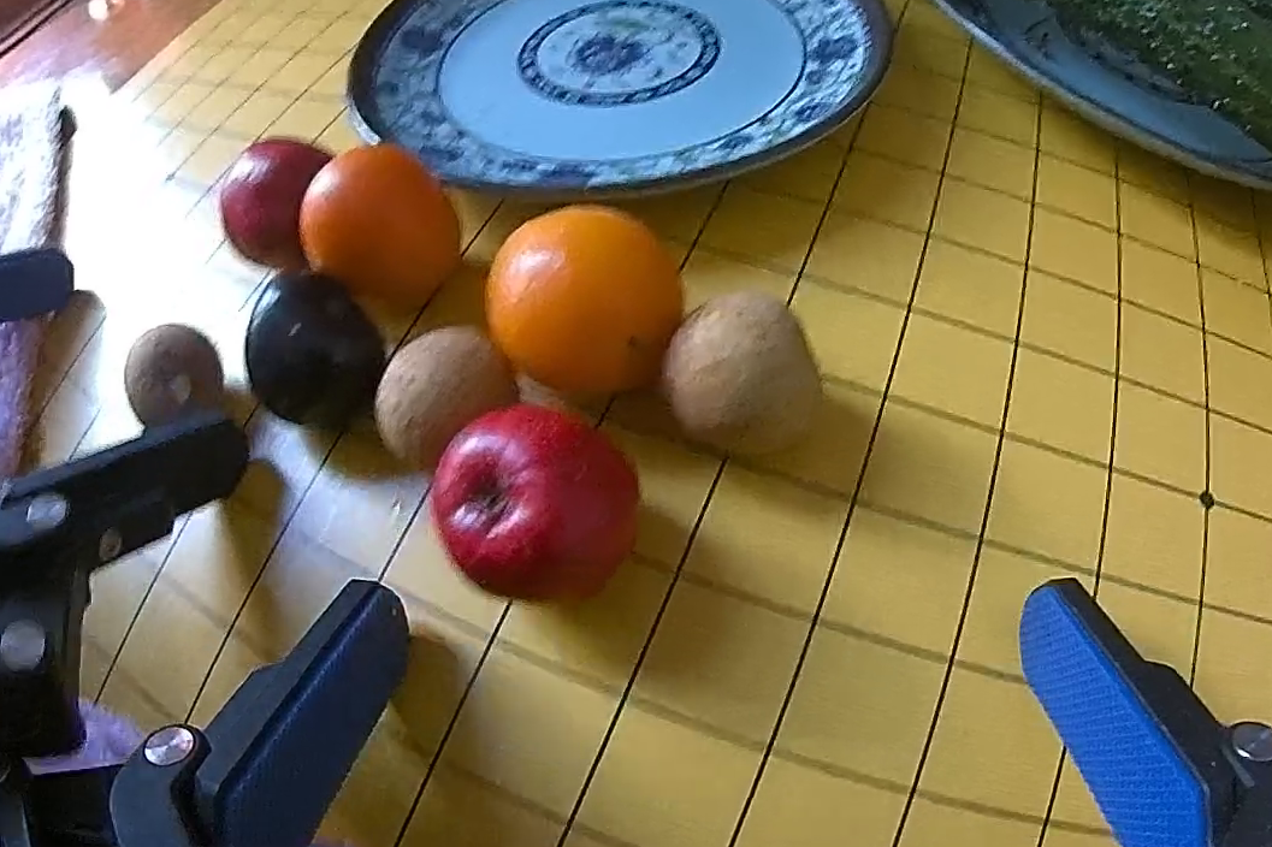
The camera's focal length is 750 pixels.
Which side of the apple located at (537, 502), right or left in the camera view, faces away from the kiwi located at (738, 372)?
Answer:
left
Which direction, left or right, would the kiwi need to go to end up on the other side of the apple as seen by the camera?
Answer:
left
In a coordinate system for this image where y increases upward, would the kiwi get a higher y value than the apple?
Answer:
yes
